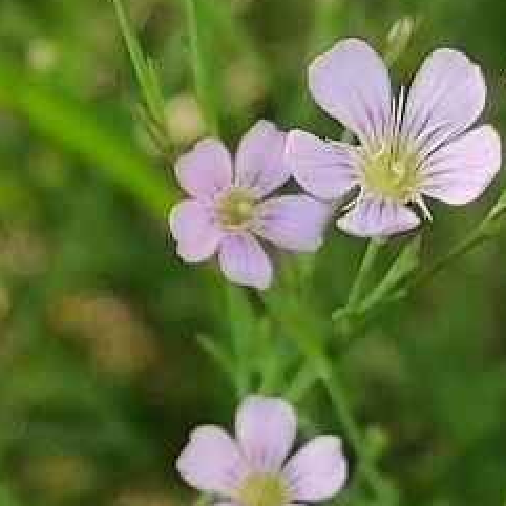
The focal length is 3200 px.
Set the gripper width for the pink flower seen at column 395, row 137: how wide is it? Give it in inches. 0.4 inches
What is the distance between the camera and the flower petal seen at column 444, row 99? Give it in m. 0.169 metres
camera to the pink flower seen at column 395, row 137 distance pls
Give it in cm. 17.0 centimetres
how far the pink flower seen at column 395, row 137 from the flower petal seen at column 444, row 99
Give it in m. 0.003 metres
